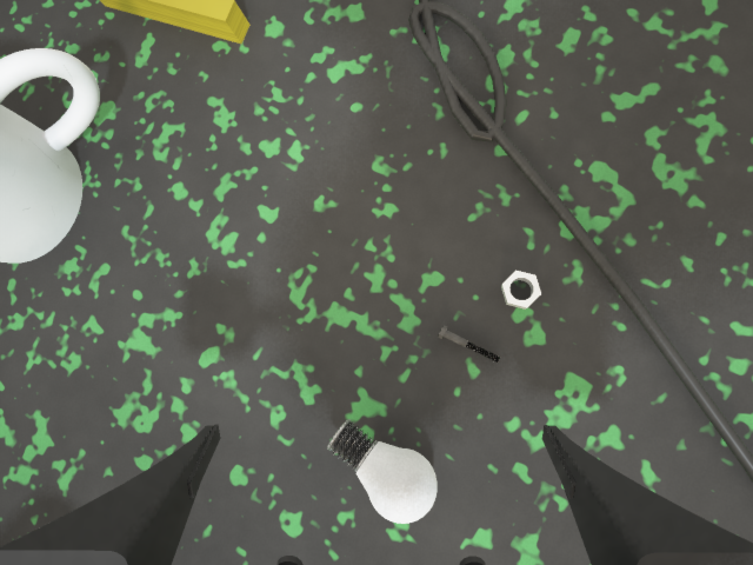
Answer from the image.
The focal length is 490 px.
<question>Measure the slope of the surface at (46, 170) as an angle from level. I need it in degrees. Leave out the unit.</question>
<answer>87</answer>
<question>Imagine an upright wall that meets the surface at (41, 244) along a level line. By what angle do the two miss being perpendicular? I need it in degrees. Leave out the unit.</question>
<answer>84</answer>
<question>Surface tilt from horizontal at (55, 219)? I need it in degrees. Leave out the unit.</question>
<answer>85</answer>
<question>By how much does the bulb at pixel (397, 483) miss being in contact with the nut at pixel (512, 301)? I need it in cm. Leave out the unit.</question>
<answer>6.5</answer>
